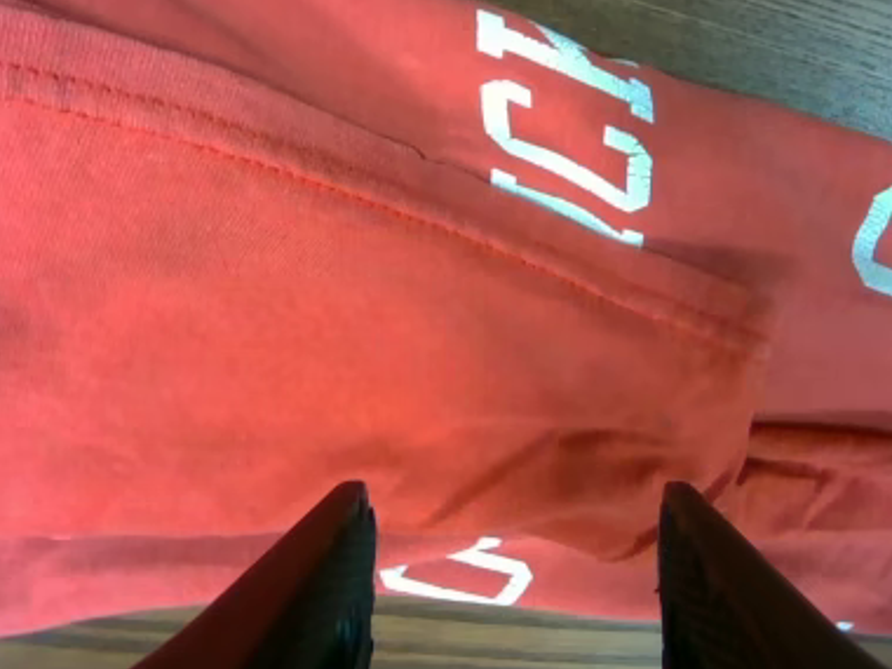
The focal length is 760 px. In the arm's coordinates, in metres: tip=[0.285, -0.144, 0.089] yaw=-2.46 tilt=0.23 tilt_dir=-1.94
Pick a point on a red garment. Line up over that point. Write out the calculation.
Red garment: pixel (174, 294)
Where the gripper would land: (444, 283)
Error right in the picture ≈ -0.058 m
Error up in the picture ≈ 0.000 m
Picture right, in the arm's axes = (cos(yaw), sin(yaw)) = (cos(-2.46), sin(-2.46)) = (-0.777, -0.630)
Picture up, in the arm's axes = (-sin(yaw), cos(yaw)) = (0.630, -0.777)
Move = error right × picture right + error up × picture up = -0.058 × (-0.777, -0.630) + 0.000 × (0.630, -0.777) = (0.045, 0.037) m
New position = tip + move = (0.285, -0.144) + (0.045, 0.037) = (0.330, -0.107) m
Distance to move = √(0.045² + 0.037²) = 0.058 m
Lined up before moving (within 0.02 m)? 0.058 ≥ 0.02, so no
